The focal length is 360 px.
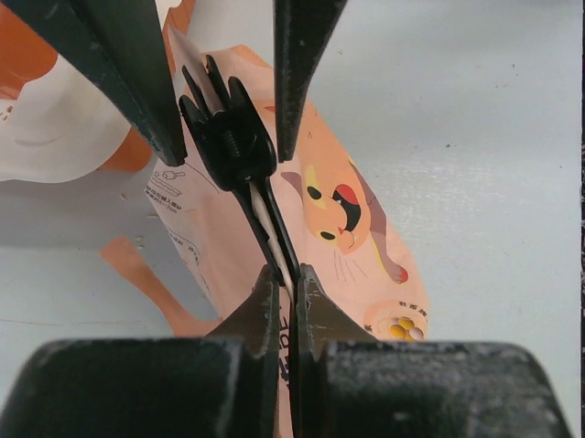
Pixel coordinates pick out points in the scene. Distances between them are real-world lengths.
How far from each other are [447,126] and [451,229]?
0.296 feet

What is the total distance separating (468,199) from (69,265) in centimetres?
35.0

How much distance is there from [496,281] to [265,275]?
0.23 m

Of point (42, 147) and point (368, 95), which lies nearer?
point (42, 147)

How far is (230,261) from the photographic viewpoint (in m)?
0.17

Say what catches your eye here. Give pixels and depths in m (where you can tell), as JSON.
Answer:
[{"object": "black clip", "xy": [228, 137], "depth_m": 0.125}, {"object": "pink bag", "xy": [355, 229]}]

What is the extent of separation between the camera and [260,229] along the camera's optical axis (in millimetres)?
124

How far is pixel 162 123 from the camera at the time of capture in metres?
0.11

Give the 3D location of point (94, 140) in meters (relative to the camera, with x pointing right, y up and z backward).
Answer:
(-0.120, 0.048, -0.218)

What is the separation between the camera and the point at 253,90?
0.17 meters

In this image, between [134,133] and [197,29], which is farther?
[197,29]

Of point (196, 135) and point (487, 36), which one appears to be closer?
point (196, 135)

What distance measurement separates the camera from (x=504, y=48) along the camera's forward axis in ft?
1.04

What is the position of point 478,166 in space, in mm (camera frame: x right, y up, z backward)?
(157, 44, -298)

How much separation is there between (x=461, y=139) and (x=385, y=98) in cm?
7.5

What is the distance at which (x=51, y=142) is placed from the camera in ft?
0.71

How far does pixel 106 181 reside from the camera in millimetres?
331

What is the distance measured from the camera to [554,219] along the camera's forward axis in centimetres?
28.4
